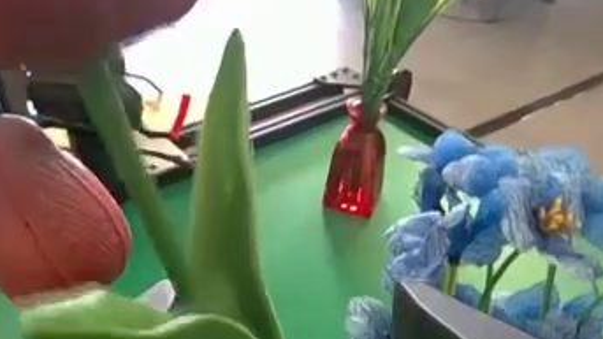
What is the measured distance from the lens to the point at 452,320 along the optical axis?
0.283 ft

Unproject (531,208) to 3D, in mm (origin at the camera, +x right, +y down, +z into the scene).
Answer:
(51, 9, 131)

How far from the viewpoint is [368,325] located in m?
0.144

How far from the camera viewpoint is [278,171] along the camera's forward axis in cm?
64.9

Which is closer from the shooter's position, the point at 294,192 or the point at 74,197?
the point at 74,197

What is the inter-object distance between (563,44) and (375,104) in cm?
297.0

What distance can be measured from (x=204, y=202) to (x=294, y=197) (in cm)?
52.1

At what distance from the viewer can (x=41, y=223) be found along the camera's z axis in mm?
128

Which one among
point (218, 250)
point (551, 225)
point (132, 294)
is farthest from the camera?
point (132, 294)

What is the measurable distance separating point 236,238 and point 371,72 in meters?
0.451

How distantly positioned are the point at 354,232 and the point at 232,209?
0.487 meters

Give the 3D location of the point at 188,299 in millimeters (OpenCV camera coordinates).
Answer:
(-18, 21, 91)

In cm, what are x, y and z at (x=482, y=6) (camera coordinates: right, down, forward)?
(102.5, -92.8, 344.4)

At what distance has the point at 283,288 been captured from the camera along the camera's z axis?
1.639ft

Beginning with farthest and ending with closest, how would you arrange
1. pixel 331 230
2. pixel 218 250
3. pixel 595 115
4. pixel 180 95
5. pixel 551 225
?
pixel 595 115 → pixel 180 95 → pixel 331 230 → pixel 551 225 → pixel 218 250

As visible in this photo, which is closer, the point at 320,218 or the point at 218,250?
the point at 218,250

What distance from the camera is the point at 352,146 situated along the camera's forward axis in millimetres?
554

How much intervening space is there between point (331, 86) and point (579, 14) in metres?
3.221

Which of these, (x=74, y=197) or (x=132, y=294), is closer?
(x=74, y=197)

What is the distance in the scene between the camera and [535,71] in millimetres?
2885

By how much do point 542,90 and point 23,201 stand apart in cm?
285.3

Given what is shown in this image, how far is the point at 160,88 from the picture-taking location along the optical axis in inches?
26.80

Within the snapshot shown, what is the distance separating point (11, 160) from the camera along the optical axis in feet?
0.421
